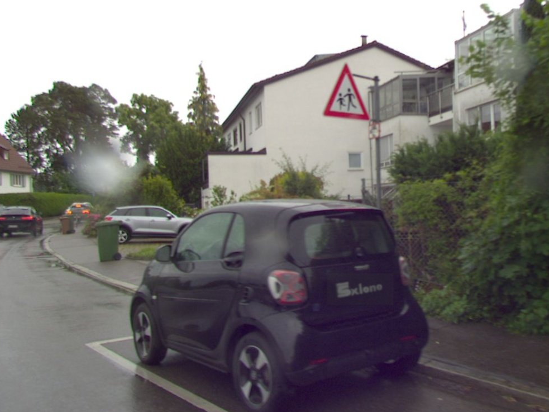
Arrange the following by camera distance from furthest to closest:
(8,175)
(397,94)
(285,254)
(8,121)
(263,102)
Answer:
(8,121)
(8,175)
(263,102)
(397,94)
(285,254)

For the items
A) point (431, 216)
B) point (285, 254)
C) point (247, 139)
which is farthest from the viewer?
point (247, 139)

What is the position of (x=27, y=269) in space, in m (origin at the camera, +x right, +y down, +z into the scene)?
(-6.82, 1.71, 16.18)

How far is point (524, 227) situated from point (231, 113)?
30781mm

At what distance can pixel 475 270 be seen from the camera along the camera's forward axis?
6037mm

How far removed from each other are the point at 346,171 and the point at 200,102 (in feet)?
36.0

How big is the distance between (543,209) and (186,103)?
32.2 metres

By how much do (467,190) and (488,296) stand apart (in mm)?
1474

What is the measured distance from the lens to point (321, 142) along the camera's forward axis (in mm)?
29842

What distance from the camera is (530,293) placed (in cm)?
570

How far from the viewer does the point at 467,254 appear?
6.98 metres

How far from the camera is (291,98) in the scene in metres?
29.5

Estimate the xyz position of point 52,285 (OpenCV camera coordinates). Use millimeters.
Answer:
(-4538, 1588, 11967)

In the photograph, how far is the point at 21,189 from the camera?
67.5 m

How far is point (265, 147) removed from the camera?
95.7 ft

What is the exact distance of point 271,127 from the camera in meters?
29.3

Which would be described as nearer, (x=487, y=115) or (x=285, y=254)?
(x=285, y=254)

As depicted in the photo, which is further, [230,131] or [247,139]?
[230,131]

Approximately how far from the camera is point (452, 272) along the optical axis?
703cm

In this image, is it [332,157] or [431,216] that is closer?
[431,216]

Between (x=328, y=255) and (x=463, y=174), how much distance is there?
15.9 feet

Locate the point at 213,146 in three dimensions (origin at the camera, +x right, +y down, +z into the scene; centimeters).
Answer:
(-357, -348, 3379)

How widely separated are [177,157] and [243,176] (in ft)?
18.2
